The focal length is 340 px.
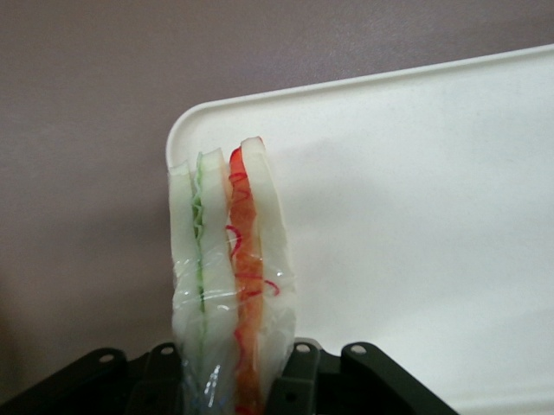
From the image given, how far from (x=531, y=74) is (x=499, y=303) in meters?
0.159

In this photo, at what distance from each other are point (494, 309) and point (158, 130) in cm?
27.5

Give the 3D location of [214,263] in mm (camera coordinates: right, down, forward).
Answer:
(-24, 19, 124)

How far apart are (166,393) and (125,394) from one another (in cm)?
1.3

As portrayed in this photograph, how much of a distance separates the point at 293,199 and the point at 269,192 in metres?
0.096

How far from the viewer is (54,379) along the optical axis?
0.099 metres

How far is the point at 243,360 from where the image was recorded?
0.358 ft

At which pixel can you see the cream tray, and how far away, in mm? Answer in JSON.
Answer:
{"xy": [415, 225], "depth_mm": 236}

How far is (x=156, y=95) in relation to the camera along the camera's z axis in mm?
226

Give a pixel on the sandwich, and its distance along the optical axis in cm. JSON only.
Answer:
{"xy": [231, 269], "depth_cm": 12.2}

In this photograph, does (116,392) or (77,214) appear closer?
(116,392)

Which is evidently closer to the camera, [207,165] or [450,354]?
[207,165]

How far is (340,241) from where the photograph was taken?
24.0 cm

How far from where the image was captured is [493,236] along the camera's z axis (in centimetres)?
23.6

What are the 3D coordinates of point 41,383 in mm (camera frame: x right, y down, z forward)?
(-69, 50, 98)

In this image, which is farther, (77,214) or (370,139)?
(77,214)

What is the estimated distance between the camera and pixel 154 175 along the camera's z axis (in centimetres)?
23.7

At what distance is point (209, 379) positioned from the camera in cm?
10.7

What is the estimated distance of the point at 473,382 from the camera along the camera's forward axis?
0.262m
